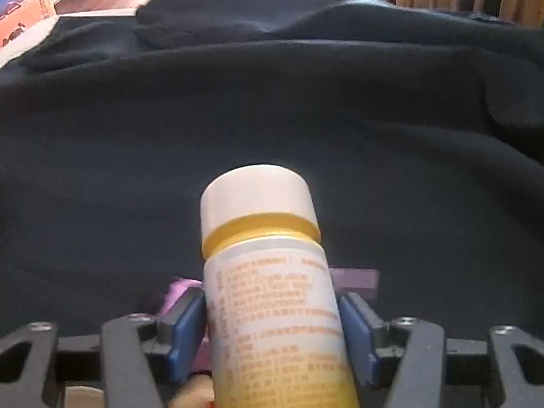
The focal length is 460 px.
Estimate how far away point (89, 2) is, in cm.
264.3
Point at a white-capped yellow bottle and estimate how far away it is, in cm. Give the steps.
Pixel: (270, 284)
Edge pixels: (207, 307), (334, 292)
Size in pixels = √((334 - 207)² + (307 - 292)²) = 128 px
Real size ≈ 3.6 cm
Distance = focal length · real size / size in pixels = 460 · 3.6 / 128 = 12.9 cm
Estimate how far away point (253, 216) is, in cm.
13.7
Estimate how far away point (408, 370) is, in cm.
7.5
